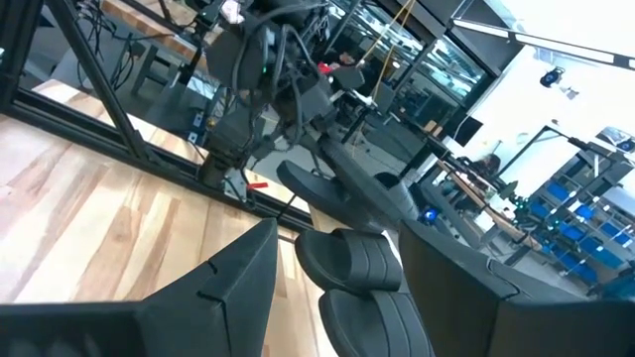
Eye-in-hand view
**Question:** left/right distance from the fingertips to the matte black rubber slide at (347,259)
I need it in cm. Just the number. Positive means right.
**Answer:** 2.8

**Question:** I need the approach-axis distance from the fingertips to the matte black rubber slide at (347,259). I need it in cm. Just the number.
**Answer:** 24.8

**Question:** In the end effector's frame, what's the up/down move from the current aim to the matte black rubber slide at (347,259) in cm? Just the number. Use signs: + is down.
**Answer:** 18.6

